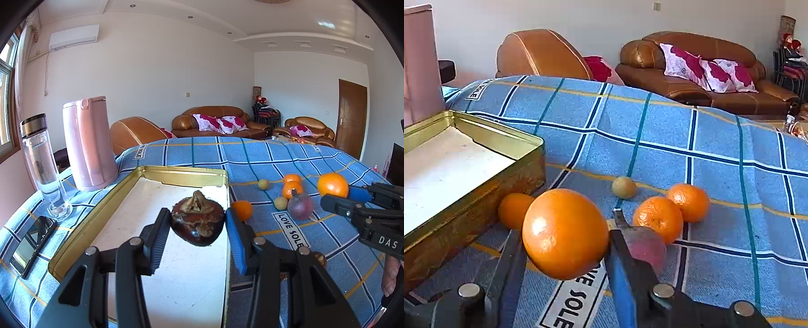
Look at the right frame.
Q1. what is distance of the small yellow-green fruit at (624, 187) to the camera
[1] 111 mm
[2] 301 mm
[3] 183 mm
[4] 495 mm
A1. [2] 301 mm

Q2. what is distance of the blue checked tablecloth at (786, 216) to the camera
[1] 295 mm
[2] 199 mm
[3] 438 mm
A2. [1] 295 mm

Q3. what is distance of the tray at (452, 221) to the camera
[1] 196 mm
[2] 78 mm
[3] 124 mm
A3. [1] 196 mm

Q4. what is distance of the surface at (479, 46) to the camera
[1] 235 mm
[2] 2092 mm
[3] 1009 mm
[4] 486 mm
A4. [2] 2092 mm

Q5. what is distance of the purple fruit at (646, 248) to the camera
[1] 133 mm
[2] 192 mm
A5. [2] 192 mm

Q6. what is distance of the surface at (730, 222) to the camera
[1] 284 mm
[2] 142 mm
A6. [1] 284 mm

